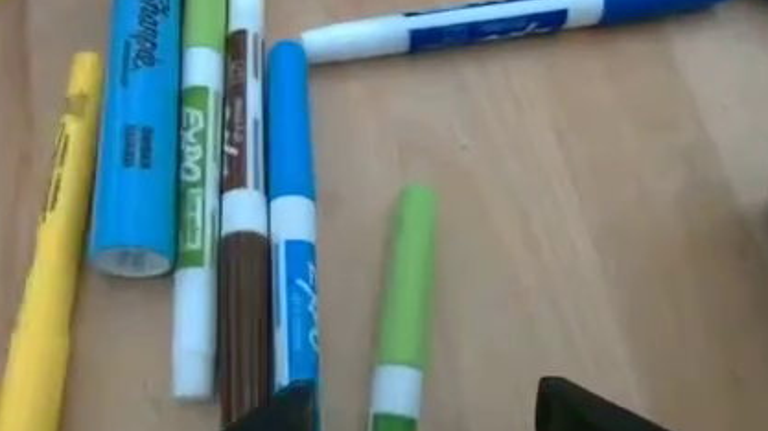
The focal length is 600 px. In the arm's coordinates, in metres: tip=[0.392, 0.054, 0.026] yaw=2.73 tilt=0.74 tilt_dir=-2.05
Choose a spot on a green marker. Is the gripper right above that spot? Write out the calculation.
Green marker: at (396, 389)
Spot straight below the gripper: (405, 420)
Gap right in the picture ≈ -0.002 m
Gap up in the picture ≈ 0.007 m
Picture right, in the arm's axes = (cos(yaw), sin(yaw)) = (cos(2.73), sin(2.73)) = (-0.916, 0.400)
Picture up, in the arm's axes = (-sin(yaw), cos(yaw)) = (-0.400, -0.916)
Move = gap right · picture right + gap up · picture up = -0.002 · (-0.916, 0.400) + 0.007 · (-0.400, -0.916) = (-0.001, -0.007) m
Target = tip + move = (0.392, 0.054) + (-0.001, -0.007) = (0.391, 0.047) m
Distance to move = √((-0.001)² + (-0.007)²) = 0.007 m
Lined up (within 0.02 m)? 0.007 < 0.02, so yes
